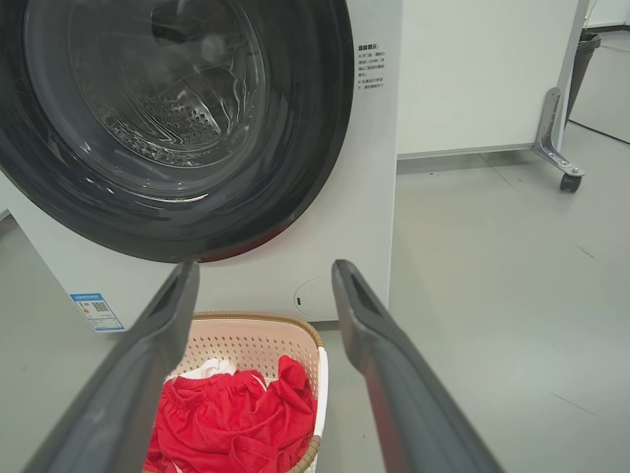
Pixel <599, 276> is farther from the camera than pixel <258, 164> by 26 cm.
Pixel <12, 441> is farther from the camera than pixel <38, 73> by 10 cm.
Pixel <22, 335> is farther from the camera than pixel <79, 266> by 17 cm.
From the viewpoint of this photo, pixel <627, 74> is 154 cm away.
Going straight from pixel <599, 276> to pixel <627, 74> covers 137 cm.
